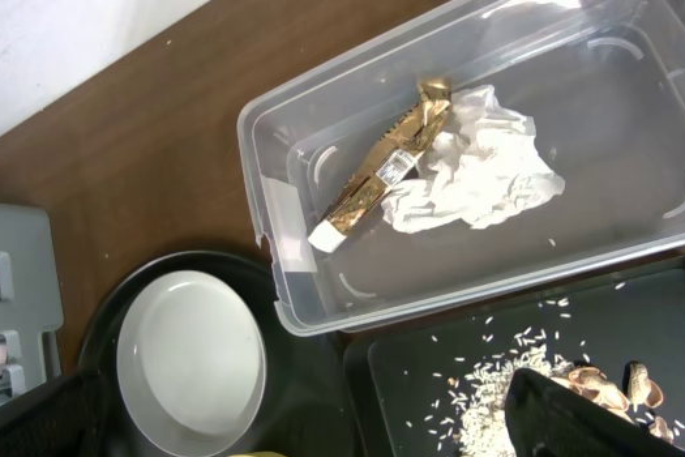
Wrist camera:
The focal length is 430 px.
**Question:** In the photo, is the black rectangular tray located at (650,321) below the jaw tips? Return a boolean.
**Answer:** False.

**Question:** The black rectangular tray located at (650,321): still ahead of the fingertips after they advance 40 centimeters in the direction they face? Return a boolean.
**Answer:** False

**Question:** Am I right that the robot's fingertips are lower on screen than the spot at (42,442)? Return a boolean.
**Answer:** False.

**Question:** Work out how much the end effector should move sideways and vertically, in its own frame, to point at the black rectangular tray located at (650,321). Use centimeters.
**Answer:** 24.5 centimeters to the right / 10.8 centimeters down.

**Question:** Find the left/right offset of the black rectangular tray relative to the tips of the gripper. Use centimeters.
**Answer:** 24.5 centimeters to the right.

